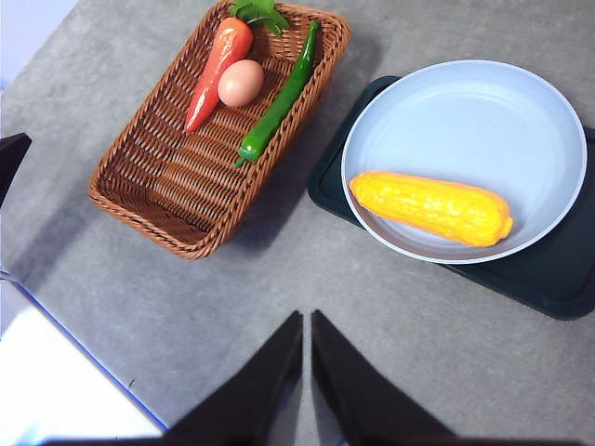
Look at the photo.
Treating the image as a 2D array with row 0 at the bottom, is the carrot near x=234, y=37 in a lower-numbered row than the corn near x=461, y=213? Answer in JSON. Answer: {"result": "no"}
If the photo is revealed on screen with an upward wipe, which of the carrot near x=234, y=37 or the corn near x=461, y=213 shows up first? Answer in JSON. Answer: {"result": "the corn"}
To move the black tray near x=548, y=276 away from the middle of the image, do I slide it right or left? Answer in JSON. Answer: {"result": "right"}
